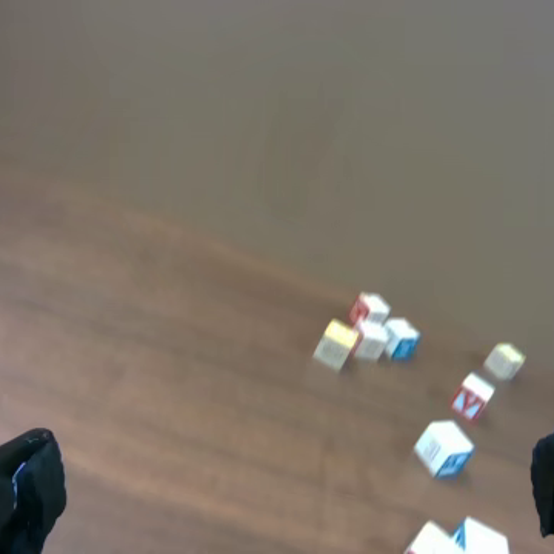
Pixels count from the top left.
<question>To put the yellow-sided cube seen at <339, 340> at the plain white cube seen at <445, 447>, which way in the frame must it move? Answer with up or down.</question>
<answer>down</answer>
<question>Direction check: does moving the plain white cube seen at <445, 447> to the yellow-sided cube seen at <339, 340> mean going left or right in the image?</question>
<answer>left</answer>
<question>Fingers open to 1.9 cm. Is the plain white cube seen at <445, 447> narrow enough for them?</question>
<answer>nope</answer>
